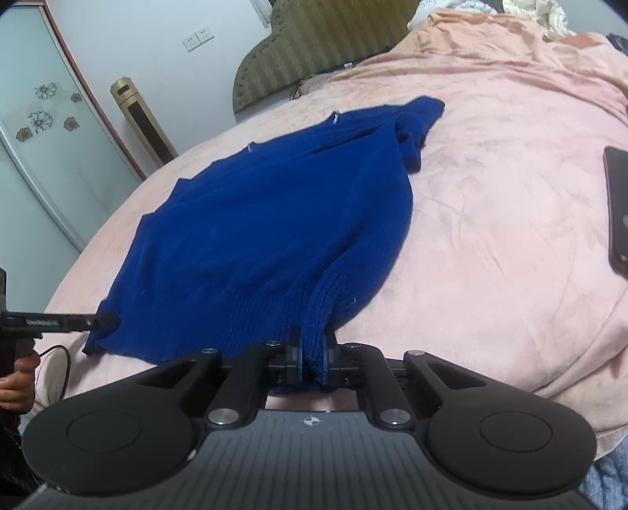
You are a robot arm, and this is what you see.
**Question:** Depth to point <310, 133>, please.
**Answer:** 42.7 cm

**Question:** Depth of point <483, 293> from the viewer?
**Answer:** 13.8 cm

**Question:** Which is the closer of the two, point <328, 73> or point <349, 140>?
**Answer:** Point <349, 140>

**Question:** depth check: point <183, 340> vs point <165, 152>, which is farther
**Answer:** Point <165, 152>

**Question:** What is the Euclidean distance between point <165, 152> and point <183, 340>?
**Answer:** 151.7 cm

